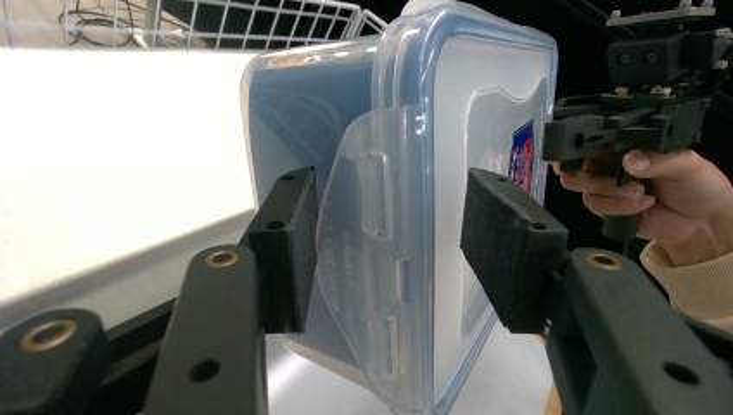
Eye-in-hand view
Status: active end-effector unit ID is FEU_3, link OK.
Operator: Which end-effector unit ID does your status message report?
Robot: The reported end-effector unit ID is FEU_3.
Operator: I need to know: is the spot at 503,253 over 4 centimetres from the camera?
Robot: yes
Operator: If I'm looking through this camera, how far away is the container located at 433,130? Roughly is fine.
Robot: approximately 10 centimetres
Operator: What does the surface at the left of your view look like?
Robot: A bright white surface
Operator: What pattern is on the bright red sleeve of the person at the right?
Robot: The sleeve is beige, not red.
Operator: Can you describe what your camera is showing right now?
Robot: A clear plastic container with a latching lid is between two black gripper fingers, while a hand at the right holds another black gripper device near it.
